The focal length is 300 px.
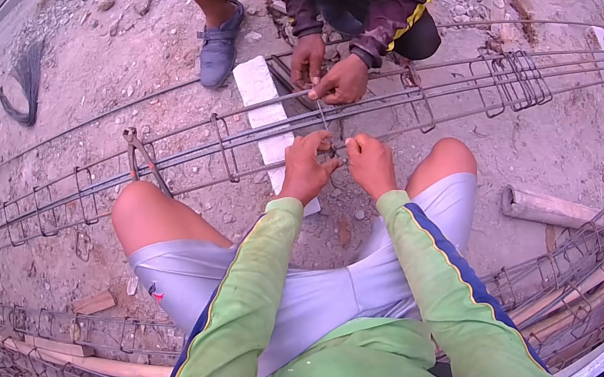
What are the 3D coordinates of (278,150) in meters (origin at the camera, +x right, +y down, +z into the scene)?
(-0.047, -0.075, 0.594)

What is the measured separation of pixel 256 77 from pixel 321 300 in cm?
45.1

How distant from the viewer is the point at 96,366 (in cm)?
68.2

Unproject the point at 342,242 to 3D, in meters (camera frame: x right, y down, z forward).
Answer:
(0.105, 0.139, 0.761)

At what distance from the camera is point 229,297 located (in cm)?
34.2

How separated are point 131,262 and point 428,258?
17.71 inches

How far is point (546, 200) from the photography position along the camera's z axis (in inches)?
25.00

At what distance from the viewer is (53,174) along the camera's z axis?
80.3 cm

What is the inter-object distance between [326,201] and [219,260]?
38.2cm

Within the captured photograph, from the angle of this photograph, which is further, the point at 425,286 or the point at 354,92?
the point at 354,92

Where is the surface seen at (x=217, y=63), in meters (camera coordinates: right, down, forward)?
(-0.230, -0.343, 0.750)

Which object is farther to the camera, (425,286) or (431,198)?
(431,198)

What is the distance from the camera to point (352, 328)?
0.421 meters

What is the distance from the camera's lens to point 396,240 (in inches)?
17.33

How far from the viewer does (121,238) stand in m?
0.413

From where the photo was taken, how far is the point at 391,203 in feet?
1.460

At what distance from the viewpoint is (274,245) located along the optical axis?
0.424 metres

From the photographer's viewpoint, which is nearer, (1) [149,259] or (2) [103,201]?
(1) [149,259]

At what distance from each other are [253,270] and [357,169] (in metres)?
0.235

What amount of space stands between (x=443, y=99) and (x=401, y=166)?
23.2 cm

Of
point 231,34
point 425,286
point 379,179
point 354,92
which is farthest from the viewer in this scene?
point 231,34

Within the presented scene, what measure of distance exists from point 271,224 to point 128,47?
0.834 metres

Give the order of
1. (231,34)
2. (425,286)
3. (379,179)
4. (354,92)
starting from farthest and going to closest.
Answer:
1. (231,34)
2. (354,92)
3. (379,179)
4. (425,286)
